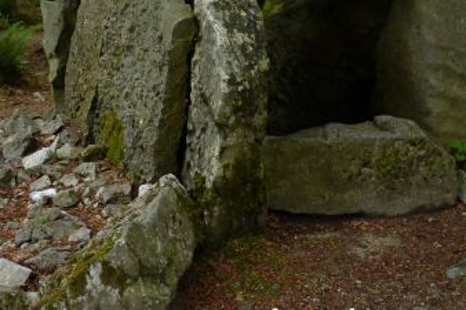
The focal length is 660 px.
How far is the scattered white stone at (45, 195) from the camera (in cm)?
400.8
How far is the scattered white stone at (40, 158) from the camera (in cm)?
456.6
